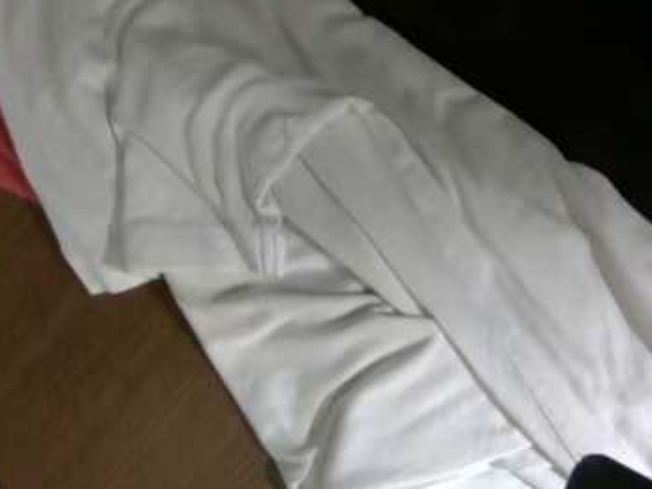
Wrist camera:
Query: I'd like the distance from the camera to the spot at (185, 341). [centimeters] Tell me briefly.
Result: 29.6 centimetres or so.
Query: Could you estimate how far the spot at (350, 236) is from the camera? [centimeters] Tell me briefly.
Result: The depth is 27.7 centimetres.
Query: What is the distance between the camera and the spot at (299, 457)? [centimeters] Tell me briefly.
Result: Roughly 28.7 centimetres.
Query: What's the distance from my viewpoint to the spot at (222, 390)? [centimeters] Tell me briefly.
Result: Somewhere near 29.6 centimetres.
Query: Can you tell how far the spot at (408, 143) is from the camera? [centimeters] Tell me briefly.
Result: The spot at (408, 143) sits about 28.5 centimetres away.
